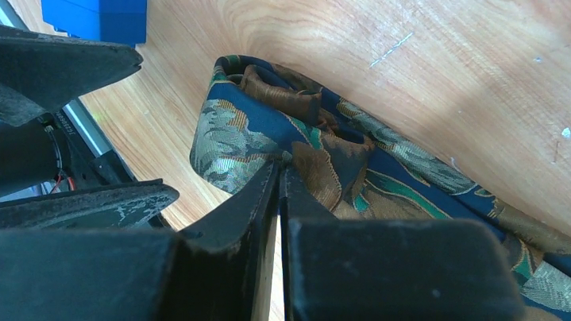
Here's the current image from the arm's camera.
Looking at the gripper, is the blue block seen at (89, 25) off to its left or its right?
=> left
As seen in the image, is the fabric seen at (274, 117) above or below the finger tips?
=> above
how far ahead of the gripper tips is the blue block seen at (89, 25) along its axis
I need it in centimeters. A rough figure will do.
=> 9
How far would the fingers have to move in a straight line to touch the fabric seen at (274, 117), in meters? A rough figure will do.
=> 0.03
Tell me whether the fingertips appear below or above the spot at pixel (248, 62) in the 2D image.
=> below
